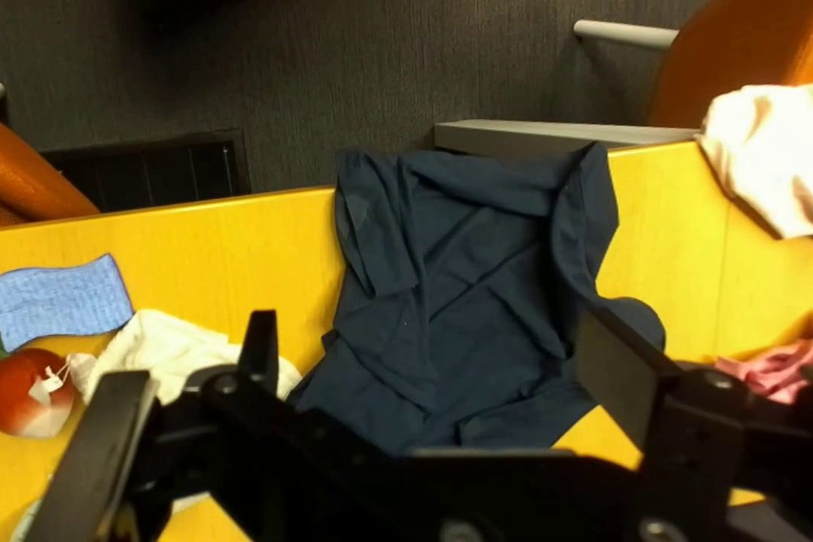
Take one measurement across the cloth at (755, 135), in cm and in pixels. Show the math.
True size ≈ 12.3 cm
Opposite edges: (755, 86), (755, 209)
Apparent size = 209 - 86 = 123 px
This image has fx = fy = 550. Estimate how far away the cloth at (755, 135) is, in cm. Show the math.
Depth = focal length × true size / apparent size = 550 × 12.3 / 123 = 55.0 cm
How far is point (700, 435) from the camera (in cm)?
8.7
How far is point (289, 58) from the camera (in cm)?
119.9
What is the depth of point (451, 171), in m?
0.515
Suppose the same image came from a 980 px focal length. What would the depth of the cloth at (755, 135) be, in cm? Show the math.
Depth = focal length × true size / apparent size = 980 × 12.3 / 123 = 98.0 cm
